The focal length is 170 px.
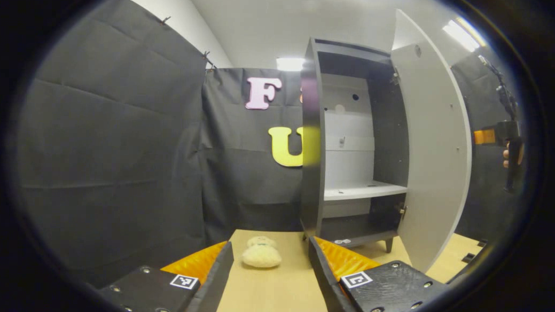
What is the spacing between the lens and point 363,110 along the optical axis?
2.790ft

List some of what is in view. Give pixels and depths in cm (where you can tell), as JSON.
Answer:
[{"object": "dark cabinet", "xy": [312, 140]}, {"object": "table", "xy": [270, 305]}, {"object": "cream plush toy", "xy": [261, 253], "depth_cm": 54.4}]

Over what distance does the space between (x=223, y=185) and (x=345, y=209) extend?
80.7 centimetres

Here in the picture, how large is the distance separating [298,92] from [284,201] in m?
1.054

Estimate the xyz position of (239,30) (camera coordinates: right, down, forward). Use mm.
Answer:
(-591, -2385, 2054)

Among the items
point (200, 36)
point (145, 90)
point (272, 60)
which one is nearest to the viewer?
point (145, 90)

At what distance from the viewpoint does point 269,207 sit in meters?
1.137

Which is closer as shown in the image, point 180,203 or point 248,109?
point 180,203

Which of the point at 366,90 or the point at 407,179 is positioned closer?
the point at 407,179

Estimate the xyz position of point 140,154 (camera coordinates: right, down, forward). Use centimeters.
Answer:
(-66.9, -0.2, 63.8)

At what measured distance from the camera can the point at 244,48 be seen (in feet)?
8.651

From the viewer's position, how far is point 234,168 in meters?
1.157

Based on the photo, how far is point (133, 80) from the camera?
21.57 inches

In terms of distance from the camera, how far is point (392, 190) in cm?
51.8

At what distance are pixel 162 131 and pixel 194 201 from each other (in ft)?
1.849

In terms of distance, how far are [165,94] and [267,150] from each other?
85.2 centimetres

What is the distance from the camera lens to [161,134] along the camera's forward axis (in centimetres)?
79.7

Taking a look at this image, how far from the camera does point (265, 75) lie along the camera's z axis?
4.748ft
